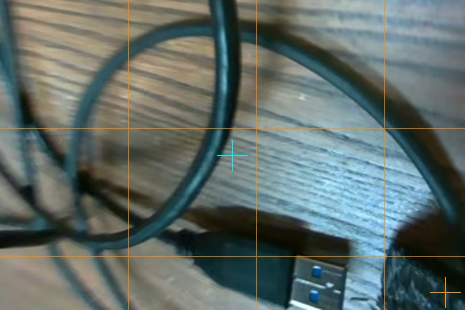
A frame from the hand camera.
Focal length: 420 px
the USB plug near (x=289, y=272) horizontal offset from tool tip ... right by 28 mm
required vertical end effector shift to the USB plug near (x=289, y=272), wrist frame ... down by 14 mm
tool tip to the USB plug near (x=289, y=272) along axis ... 10 mm
